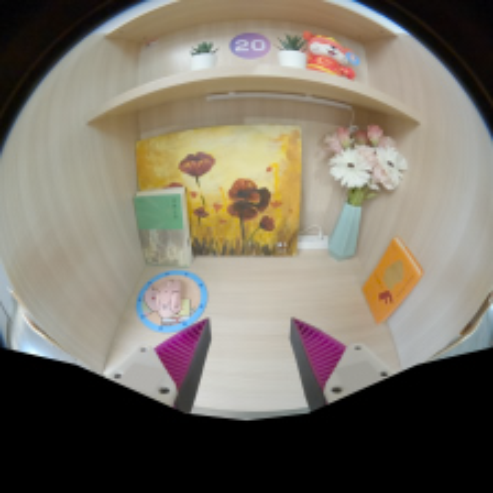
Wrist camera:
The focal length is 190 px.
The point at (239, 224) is 114 millimetres above the table.
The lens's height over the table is 418 millimetres.
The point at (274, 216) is 138 millimetres above the table.
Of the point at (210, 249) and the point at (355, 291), the point at (210, 249) is higher.
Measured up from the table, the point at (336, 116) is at 442 millimetres.
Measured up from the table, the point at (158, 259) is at 25 millimetres.
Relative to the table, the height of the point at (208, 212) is 150 millimetres.
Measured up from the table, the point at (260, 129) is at 379 millimetres.
